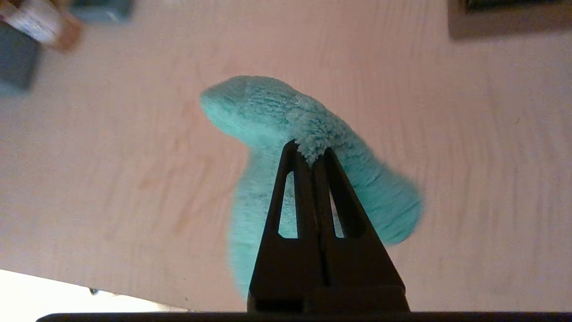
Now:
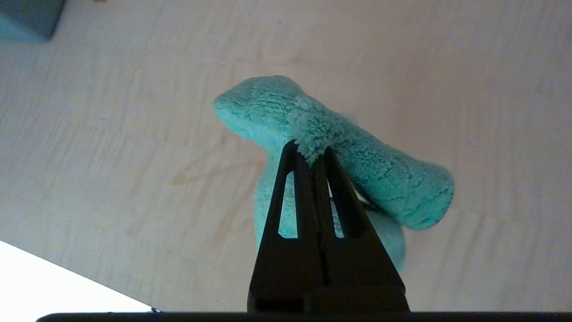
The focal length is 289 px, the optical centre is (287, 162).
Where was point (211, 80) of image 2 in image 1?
[162, 98]
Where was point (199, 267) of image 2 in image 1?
[167, 253]
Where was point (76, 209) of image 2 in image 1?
[61, 227]
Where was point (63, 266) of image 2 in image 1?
[54, 279]
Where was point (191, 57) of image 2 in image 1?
[144, 83]
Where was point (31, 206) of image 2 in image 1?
[22, 233]
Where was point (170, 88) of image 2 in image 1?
[130, 111]
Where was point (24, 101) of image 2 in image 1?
[9, 145]
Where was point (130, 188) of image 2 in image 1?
[105, 199]
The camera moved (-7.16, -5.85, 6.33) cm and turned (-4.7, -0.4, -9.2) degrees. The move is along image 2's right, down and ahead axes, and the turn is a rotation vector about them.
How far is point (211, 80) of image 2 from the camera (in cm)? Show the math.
Same point in image 1: (162, 98)
Lens distortion: small
With the camera's turn undone = (162, 98) rotated by (4.7, 0.4, 9.2) degrees = (175, 53)
Shift in x = 175 - 211 = -36 px
Pixels from centre = 175 - 287 = -112 px
Depth = (focal length * move right - pixels from centre * move ahead) / shift = (289 * (-7.16) - (-112) * 6.33) / (-36) = (-2069.24 - (-708.96)) / (-36) = -1360.28 / (-36) = 37.8 cm
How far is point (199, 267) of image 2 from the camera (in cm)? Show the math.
Same point in image 1: (167, 253)
Lens distortion: small
With the camera's turn undone = (167, 253) rotated by (4.7, 0.4, 9.2) degrees = (161, 208)
Shift in y = 208 - 267 = -59 px
Pixels from centre = 208 - 162 = 46 px
Depth = (focal length * move down - pixels from centre * move ahead) / shift = (289 * (-5.85) - 46 * 6.33) / (-59) = (-1690.65 - 291.18) / (-59) = -1981.83 / (-59) = 33.6 cm
